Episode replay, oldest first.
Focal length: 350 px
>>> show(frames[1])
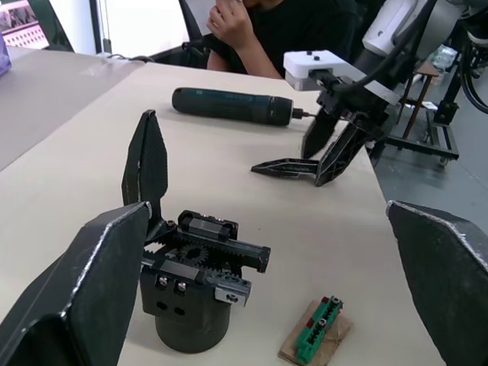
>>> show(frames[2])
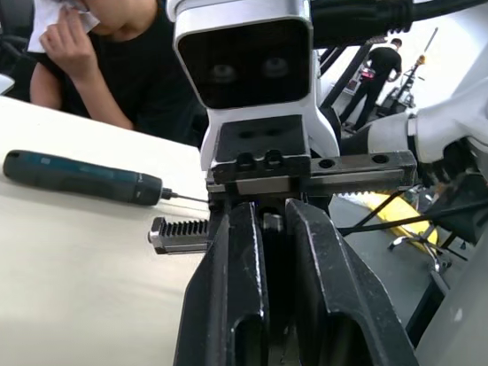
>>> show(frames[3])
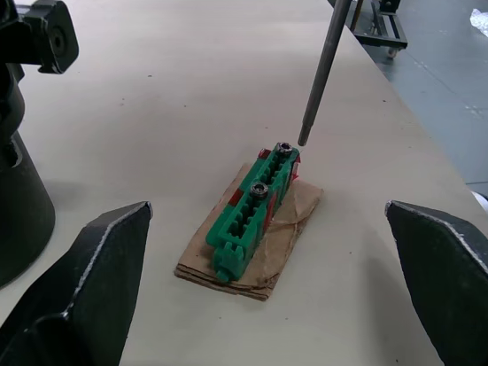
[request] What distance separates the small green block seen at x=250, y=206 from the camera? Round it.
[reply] 10 centimetres
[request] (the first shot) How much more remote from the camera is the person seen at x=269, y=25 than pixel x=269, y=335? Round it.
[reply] 67 centimetres
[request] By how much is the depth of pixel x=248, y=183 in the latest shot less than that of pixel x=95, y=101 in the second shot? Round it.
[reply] 71 centimetres
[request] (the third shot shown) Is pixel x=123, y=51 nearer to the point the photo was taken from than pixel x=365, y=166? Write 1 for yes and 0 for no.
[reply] 0
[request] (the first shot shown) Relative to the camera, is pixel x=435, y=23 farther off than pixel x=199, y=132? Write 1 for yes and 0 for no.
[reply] 0
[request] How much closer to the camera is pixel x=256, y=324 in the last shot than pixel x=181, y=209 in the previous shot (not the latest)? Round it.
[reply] 36 centimetres
